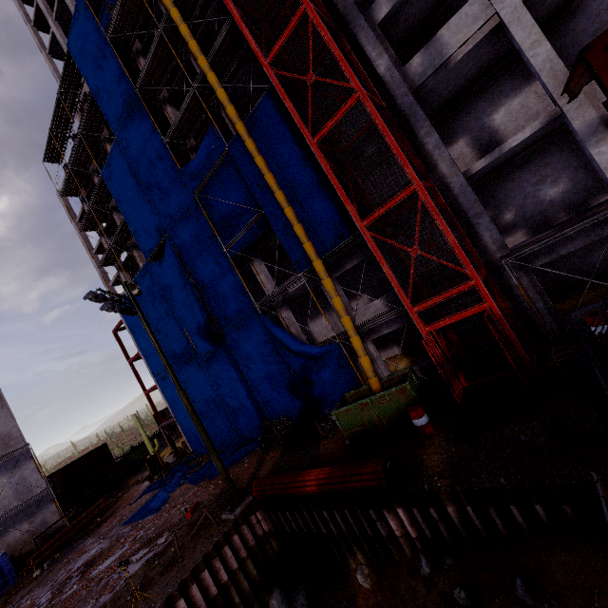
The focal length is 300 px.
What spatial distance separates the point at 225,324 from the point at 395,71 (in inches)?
641

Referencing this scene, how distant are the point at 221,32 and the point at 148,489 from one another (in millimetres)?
32192

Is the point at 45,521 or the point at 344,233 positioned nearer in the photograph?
the point at 344,233

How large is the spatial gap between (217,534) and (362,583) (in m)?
5.95

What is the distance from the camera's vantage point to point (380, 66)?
514 inches

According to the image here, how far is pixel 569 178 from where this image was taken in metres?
13.7

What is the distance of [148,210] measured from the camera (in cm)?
2194

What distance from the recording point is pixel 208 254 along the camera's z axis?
64.1 ft

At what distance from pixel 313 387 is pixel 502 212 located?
533 inches

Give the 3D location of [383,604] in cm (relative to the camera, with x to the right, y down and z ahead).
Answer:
(237, 897, 907)

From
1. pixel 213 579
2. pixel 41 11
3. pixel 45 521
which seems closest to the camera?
pixel 213 579

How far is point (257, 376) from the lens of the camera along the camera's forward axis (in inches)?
786

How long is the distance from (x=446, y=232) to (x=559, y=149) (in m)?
8.37

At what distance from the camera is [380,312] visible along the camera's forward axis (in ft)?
52.7

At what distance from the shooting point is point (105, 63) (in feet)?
66.8

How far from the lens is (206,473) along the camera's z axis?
20.4m

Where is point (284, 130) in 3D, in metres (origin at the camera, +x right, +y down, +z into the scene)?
(-0.92, -8.20, 14.38)

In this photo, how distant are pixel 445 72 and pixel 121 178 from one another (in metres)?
22.1

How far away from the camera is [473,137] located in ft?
50.0

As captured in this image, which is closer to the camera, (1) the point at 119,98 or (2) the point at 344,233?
(2) the point at 344,233

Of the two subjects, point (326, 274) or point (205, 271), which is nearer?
point (326, 274)

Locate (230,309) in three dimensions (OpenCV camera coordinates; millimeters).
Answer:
(-4783, 339, 19750)

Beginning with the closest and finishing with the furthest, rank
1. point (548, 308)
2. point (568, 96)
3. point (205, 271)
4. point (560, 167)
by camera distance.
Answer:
point (568, 96) < point (548, 308) < point (560, 167) < point (205, 271)
